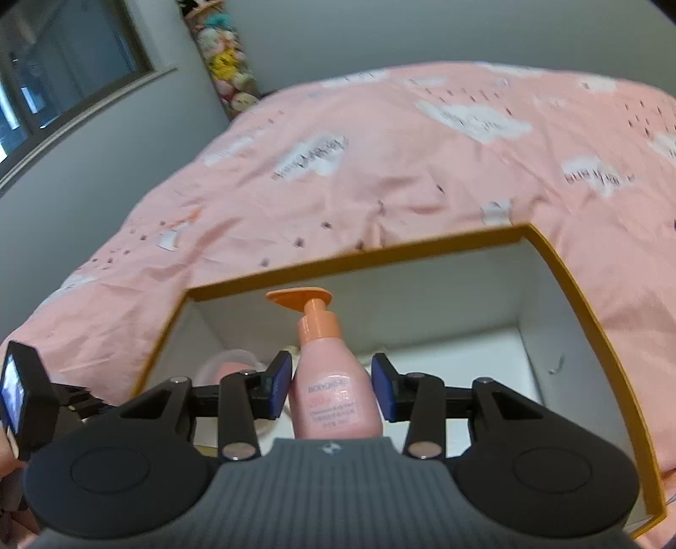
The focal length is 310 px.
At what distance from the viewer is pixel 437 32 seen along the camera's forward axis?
1313 millimetres

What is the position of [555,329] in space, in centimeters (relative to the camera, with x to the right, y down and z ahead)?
(15.5, 3.1, 17.9)

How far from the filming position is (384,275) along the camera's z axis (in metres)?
0.24

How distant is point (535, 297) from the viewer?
0.691 ft

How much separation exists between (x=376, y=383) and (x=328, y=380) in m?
0.02

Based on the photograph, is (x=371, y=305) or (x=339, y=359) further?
(x=371, y=305)

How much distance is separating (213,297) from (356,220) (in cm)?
19.7

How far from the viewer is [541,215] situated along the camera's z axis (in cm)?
31.5

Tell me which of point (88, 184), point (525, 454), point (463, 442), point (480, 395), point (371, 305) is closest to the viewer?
point (525, 454)

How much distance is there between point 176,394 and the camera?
79 mm

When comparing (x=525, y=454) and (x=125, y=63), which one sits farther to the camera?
(x=125, y=63)

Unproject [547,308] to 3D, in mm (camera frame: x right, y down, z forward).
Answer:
(155, 17, 190)

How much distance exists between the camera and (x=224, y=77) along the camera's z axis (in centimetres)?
168.1

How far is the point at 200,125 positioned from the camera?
1.73 metres

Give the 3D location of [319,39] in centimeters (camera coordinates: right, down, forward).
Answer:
(-7.7, -150.6, 152.4)

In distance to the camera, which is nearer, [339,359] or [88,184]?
[339,359]

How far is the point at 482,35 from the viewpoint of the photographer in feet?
4.04

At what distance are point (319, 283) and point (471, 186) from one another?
288mm

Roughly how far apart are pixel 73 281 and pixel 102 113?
3.959ft

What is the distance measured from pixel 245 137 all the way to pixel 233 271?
0.58 m

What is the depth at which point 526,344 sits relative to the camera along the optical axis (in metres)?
0.24

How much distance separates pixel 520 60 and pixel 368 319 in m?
1.97

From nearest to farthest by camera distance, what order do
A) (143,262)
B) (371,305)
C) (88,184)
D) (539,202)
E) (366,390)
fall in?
(366,390), (371,305), (539,202), (143,262), (88,184)
